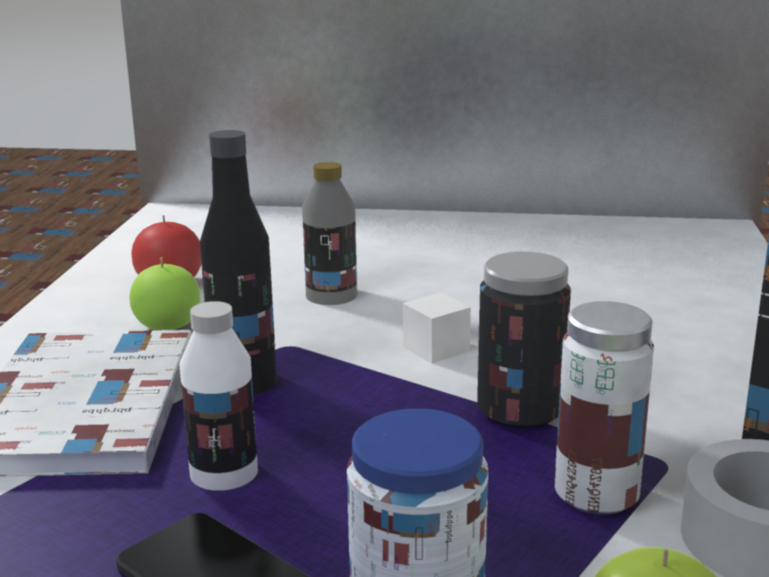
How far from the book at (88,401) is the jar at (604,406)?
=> 43.4 cm
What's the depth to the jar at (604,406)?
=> 69.5 cm
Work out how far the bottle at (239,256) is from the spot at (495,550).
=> 33.0 cm
